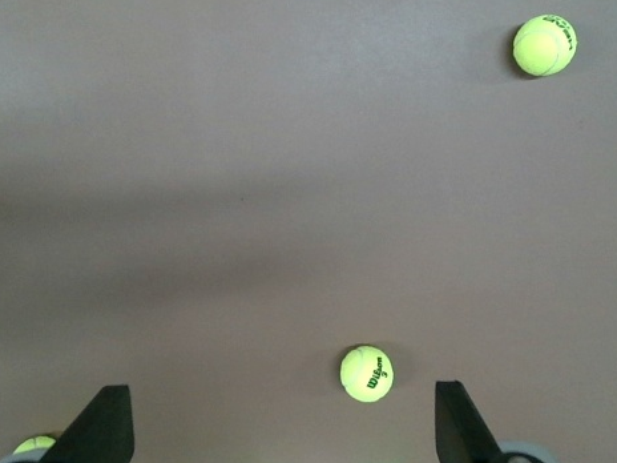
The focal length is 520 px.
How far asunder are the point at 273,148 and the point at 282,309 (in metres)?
0.212

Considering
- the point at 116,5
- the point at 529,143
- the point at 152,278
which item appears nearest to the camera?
the point at 116,5

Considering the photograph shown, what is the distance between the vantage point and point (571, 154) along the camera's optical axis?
2.072 feet

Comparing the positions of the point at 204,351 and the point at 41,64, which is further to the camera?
the point at 204,351

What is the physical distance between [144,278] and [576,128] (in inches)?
22.87

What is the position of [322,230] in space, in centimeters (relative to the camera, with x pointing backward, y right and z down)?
(-66.0, 1.8, -0.1)

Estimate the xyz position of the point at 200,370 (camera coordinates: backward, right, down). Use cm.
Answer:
(-71.1, -14.7, 18.8)

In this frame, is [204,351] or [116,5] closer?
[116,5]

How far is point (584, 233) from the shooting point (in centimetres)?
65.8

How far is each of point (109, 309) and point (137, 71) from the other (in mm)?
311

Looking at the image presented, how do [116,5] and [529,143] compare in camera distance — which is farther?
[529,143]

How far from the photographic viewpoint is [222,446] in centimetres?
74.2

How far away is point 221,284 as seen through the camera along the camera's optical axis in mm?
680

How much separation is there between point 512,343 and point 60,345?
0.610 meters

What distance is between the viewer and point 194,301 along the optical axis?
2.251ft

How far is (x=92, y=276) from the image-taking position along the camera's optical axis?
2.225 ft

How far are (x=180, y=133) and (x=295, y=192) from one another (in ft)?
0.524

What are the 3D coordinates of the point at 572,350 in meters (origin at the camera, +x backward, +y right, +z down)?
(-0.702, 0.360, 0.162)

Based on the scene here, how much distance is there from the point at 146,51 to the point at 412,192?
1.203 feet

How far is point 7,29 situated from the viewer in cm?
59.9

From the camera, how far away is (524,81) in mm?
609

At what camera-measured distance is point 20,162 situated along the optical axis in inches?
25.22

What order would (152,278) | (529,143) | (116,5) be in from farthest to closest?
(152,278)
(529,143)
(116,5)
